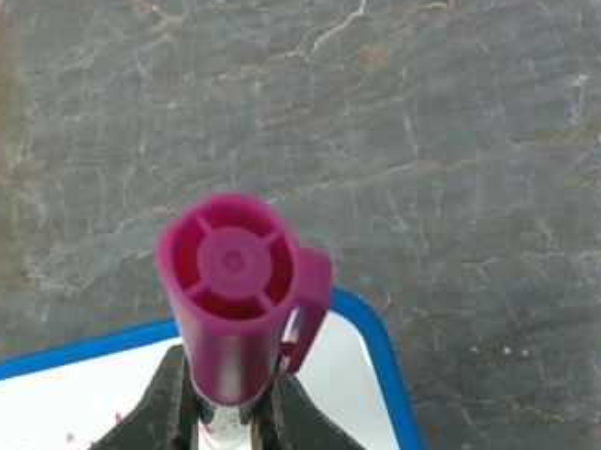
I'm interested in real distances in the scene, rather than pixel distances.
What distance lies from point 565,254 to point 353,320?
161mm

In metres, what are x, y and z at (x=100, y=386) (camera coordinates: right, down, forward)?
(-0.063, 0.051, 0.218)

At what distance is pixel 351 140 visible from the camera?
379 millimetres

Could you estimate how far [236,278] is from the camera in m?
0.08

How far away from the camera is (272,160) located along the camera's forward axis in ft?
1.28

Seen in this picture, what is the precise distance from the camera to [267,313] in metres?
0.08

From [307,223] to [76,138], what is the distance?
0.565ft

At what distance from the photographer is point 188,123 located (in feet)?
1.38

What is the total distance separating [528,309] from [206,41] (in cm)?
24.5

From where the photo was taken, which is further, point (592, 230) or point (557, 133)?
point (557, 133)

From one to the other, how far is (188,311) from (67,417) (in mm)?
165

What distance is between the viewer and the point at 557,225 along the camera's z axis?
32.9cm

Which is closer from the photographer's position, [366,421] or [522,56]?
[366,421]

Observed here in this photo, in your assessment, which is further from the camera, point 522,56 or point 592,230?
point 522,56

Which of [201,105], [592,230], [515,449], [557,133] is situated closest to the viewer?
[515,449]

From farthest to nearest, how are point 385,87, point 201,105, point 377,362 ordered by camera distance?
point 201,105, point 385,87, point 377,362

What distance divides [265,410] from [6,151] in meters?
0.41

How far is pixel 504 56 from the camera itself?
367mm

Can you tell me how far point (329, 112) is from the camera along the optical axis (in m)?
0.39

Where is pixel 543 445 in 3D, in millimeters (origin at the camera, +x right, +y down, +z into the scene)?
(99, 91, 297)

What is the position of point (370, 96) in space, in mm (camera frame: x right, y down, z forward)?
(35, -66, 385)

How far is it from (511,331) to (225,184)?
0.17 meters

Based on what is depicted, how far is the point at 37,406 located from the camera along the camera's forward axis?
224mm
